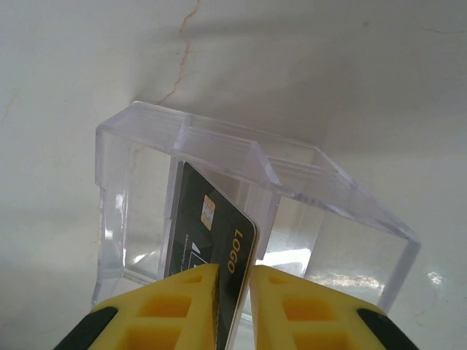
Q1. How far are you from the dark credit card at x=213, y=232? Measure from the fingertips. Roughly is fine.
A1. about 0.02 m

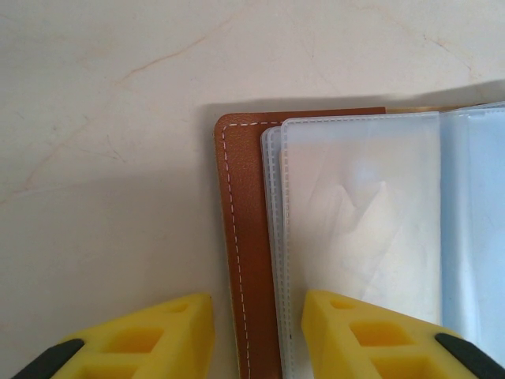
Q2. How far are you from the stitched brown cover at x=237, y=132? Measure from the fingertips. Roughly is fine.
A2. about 0.05 m

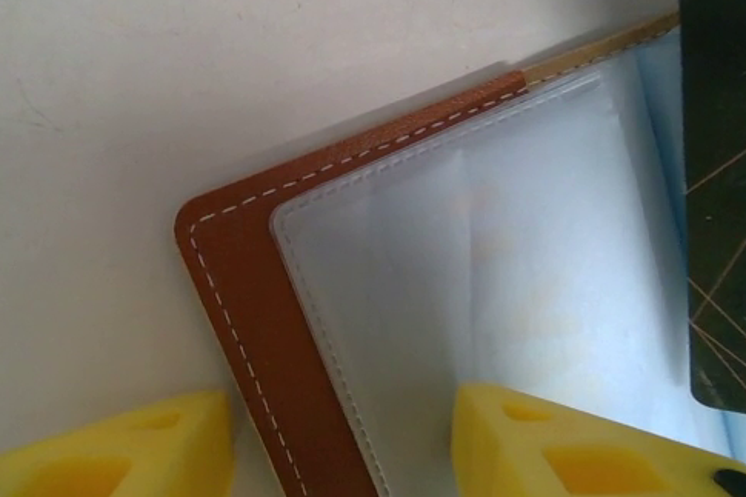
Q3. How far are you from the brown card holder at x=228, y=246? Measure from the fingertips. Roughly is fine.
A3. about 0.03 m

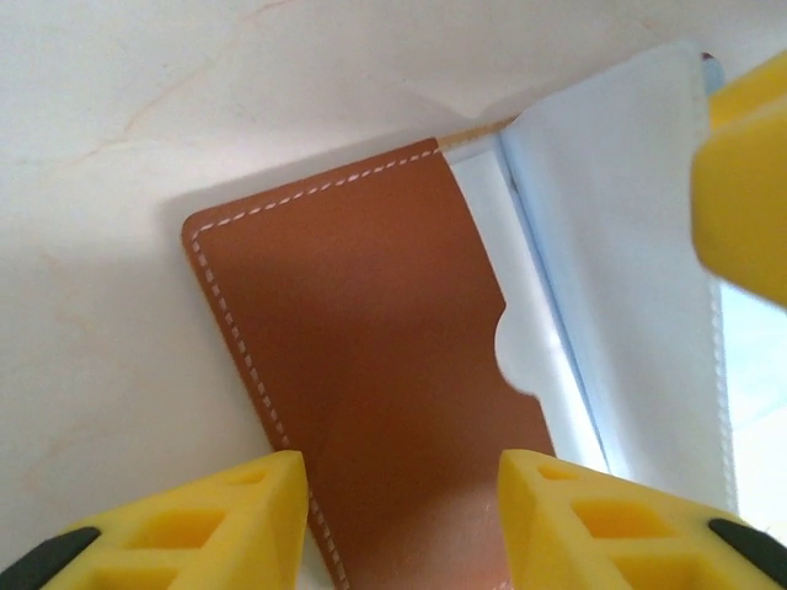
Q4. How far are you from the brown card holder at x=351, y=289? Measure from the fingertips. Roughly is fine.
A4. about 0.04 m

